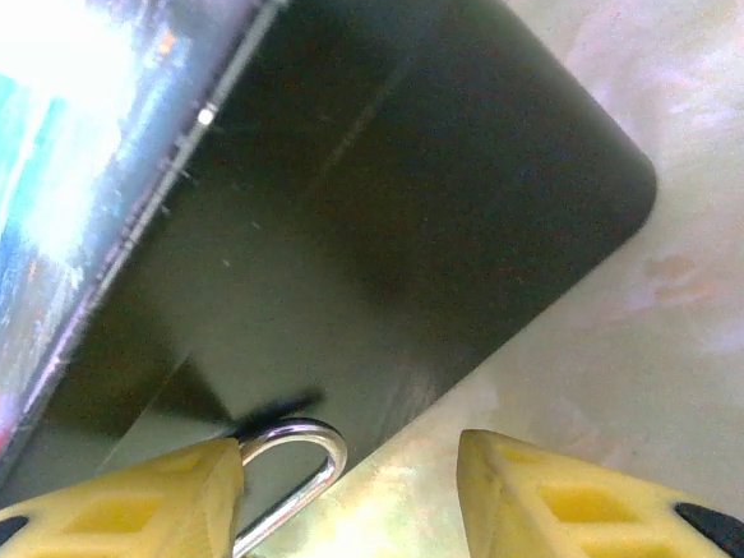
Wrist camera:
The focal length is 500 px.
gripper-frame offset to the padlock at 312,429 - left by 7 mm, up by 3 mm, forward by 4 mm
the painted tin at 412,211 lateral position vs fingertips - right by 9 mm
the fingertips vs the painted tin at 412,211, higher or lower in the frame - lower
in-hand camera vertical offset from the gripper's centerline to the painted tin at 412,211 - up by 49 mm
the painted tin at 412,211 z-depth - 69 mm
